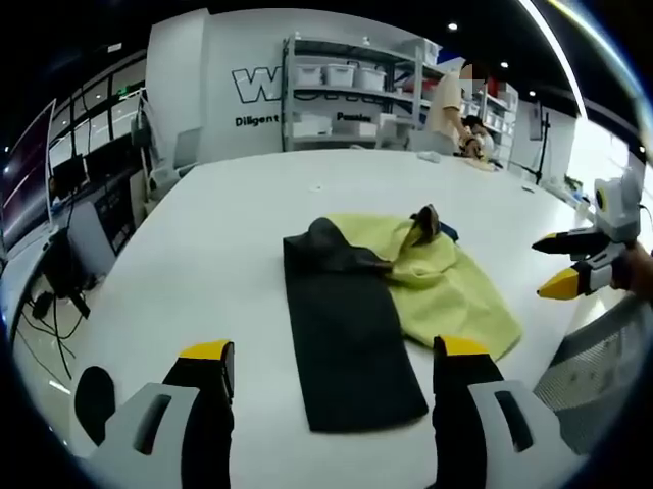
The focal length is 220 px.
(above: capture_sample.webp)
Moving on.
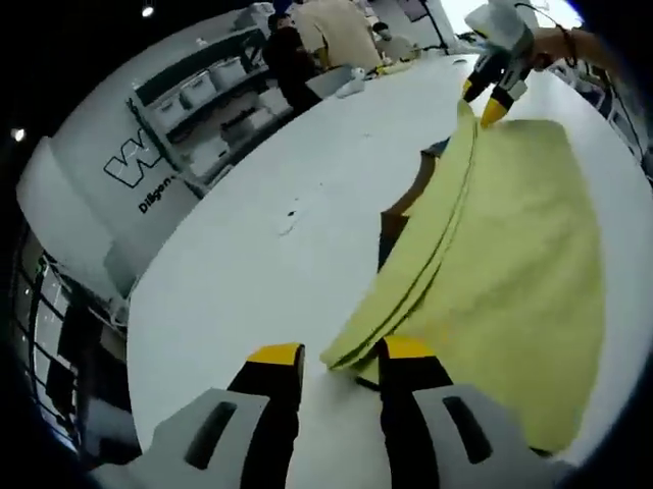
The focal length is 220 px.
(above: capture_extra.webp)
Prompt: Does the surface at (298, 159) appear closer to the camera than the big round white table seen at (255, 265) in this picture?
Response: No.

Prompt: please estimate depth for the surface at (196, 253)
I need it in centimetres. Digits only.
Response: 38.8

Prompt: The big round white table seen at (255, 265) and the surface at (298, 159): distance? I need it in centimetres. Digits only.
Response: 27.8

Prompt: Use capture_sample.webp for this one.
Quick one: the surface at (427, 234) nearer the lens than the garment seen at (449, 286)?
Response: No.

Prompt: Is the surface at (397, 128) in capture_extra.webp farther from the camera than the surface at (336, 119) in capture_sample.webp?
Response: No.

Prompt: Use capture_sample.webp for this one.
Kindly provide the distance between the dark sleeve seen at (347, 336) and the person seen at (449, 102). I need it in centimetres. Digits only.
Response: 170.2

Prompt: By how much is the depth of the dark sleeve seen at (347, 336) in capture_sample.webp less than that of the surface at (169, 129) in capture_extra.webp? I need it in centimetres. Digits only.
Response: 97.7

